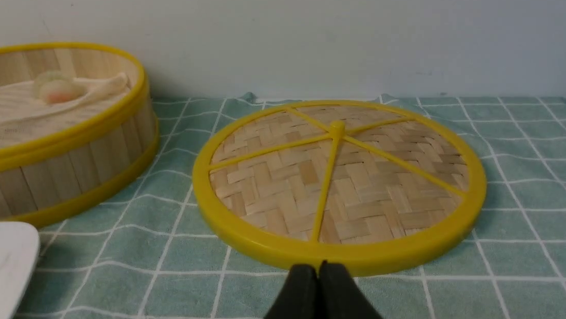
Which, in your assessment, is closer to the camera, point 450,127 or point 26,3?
point 450,127

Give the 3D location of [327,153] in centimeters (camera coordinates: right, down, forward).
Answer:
(3.8, -0.5, 39.6)

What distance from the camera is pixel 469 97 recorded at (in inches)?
21.76

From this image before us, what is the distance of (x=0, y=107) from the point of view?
20.12 inches

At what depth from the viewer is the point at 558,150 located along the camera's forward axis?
446 millimetres

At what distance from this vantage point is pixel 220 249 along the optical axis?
1.154ft

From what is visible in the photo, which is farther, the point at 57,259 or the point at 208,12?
the point at 208,12

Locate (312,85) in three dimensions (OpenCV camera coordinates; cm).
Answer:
(3.6, -9.0, 56.8)

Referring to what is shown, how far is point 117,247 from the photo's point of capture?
0.358 m

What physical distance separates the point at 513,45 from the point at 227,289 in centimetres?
42.0

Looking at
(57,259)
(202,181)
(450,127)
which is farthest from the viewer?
(450,127)

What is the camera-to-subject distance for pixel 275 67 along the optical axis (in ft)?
1.835

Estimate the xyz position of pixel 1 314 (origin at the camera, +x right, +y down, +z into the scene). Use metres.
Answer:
(-0.175, 0.096, 0.295)

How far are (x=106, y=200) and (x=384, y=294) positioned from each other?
253mm

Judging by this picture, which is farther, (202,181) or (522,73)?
(522,73)

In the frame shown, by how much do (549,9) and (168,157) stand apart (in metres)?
0.429

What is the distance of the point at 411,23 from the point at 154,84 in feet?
1.028

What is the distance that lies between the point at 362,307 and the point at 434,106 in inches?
19.13

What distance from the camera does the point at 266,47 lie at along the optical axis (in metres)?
0.546

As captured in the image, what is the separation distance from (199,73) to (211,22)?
6.5 cm

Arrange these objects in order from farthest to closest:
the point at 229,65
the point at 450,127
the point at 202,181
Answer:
1. the point at 229,65
2. the point at 450,127
3. the point at 202,181

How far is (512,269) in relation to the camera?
1.044 feet

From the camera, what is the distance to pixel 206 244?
357mm
